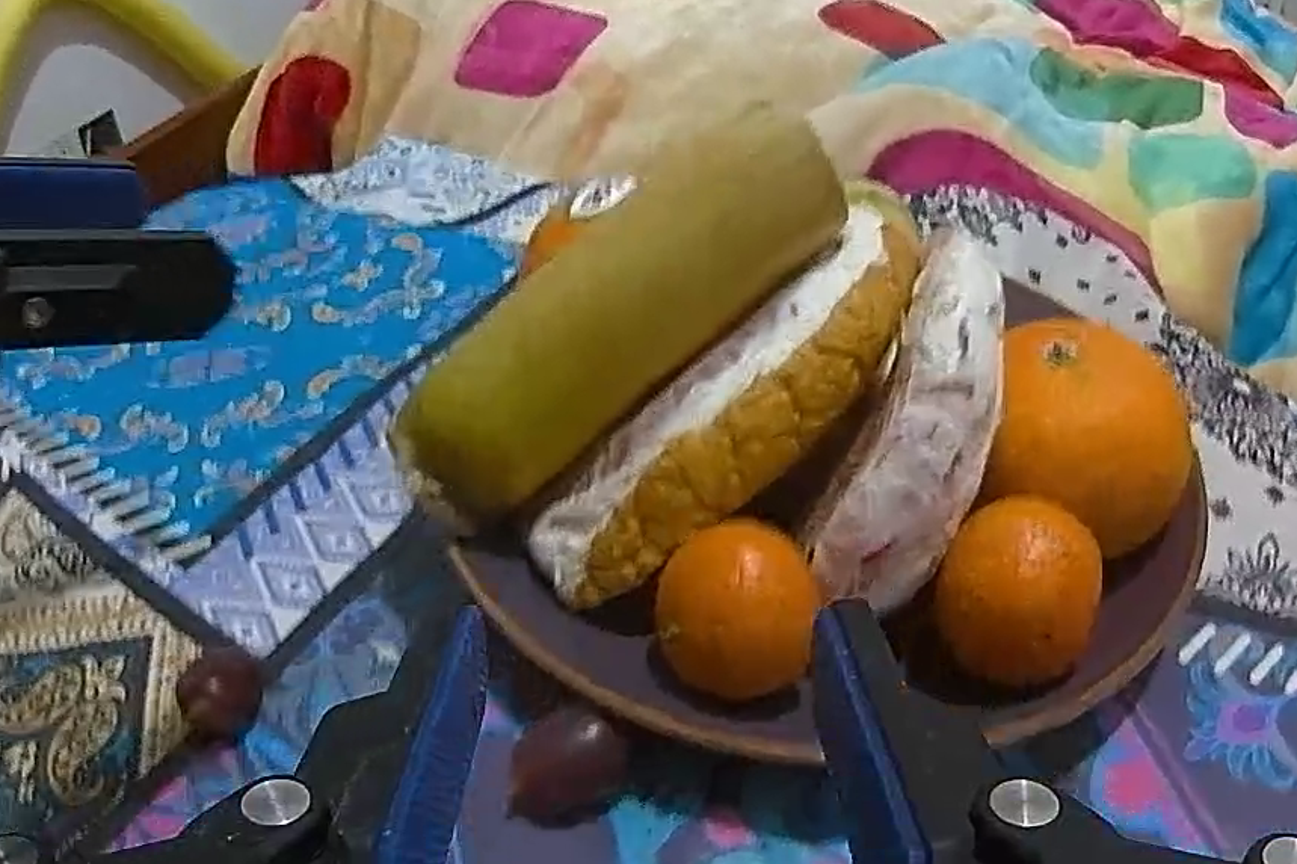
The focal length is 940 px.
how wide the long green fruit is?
3 cm
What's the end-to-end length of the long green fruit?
11 cm
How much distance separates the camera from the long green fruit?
19 cm
